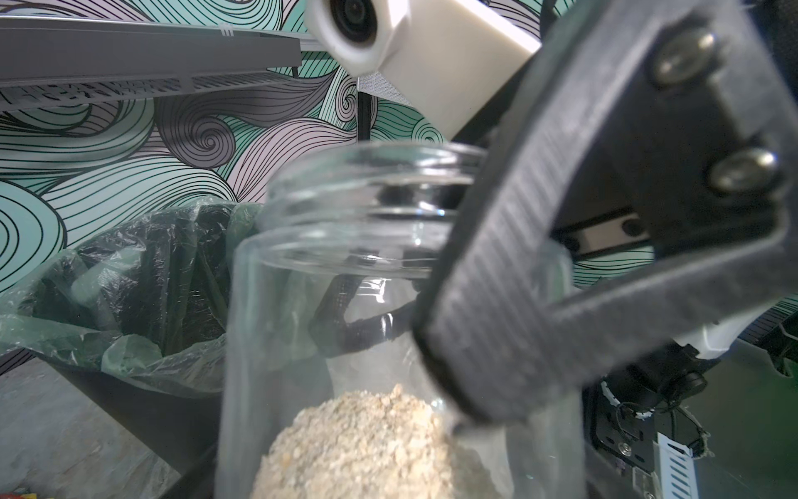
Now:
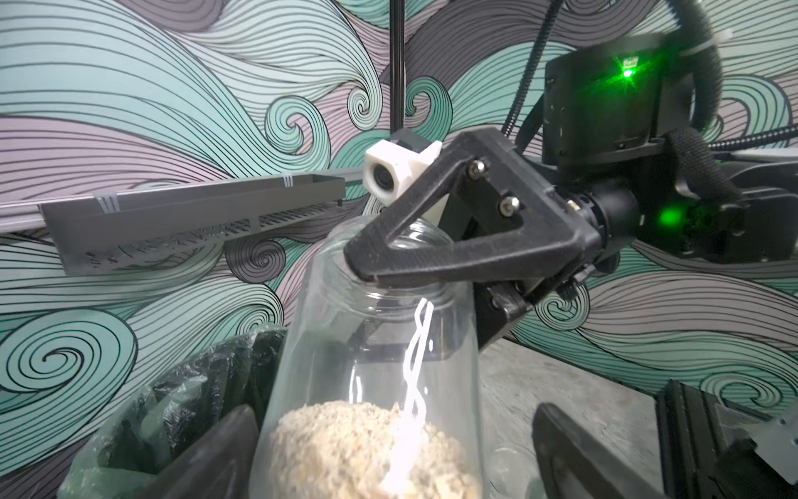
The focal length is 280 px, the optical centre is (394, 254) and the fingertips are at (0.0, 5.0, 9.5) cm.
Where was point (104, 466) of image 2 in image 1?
[26, 315]
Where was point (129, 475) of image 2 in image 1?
[59, 326]
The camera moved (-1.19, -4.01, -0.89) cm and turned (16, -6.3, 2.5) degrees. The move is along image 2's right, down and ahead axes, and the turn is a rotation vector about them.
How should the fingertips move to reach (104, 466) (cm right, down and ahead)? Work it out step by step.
Same point in image 1: (26, 315)
Lens distortion: small, but non-square pixels can throw off triangulation
Depth ≈ 20.2 cm
Right of the camera ≈ -21.0 cm
Down from the camera ≈ 14.4 cm
From the fingertips = (right, down, depth) - fingertips = (-21.0, 14.4, 20.2) - (0.0, 5.0, 9.5) = (-21.0, 9.4, 10.7) cm
Between the fingers? no
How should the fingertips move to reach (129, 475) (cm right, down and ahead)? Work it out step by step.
Same point in image 1: (59, 326)
Lens distortion: small, but non-square pixels can throw off triangulation
Depth ≈ 20.0 cm
Right of the camera ≈ -19.0 cm
Down from the camera ≈ 14.8 cm
From the fingertips = (right, down, depth) - fingertips = (-19.0, 14.8, 20.0) - (0.0, 5.0, 9.5) = (-19.0, 9.8, 10.5) cm
Between the fingers? no
